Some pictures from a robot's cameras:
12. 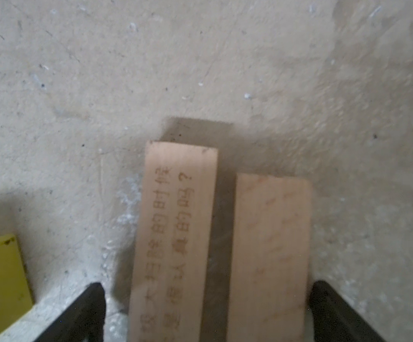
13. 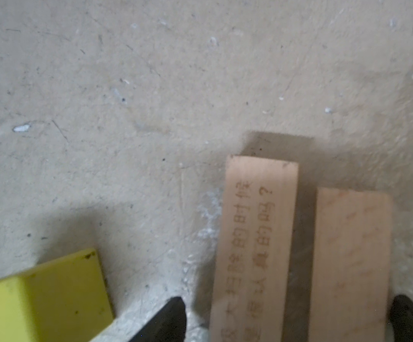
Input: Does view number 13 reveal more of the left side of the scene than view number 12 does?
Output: yes
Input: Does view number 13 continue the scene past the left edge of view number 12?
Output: yes
